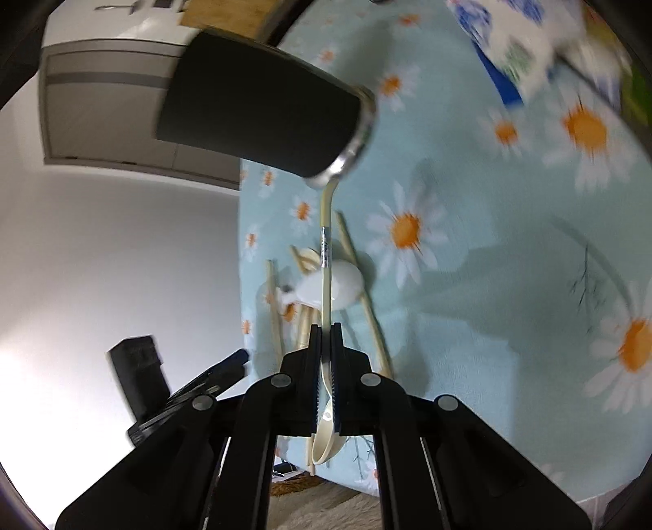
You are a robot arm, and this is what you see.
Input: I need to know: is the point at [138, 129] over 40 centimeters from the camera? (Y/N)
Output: Y
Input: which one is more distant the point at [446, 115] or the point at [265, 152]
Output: the point at [265, 152]
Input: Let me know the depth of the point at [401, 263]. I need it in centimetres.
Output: 14.0 centimeters
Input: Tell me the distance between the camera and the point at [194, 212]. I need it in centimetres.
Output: 148.0 centimeters
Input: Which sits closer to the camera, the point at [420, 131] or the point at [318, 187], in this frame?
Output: the point at [420, 131]
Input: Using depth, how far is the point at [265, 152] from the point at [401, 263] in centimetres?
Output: 12.2 centimeters
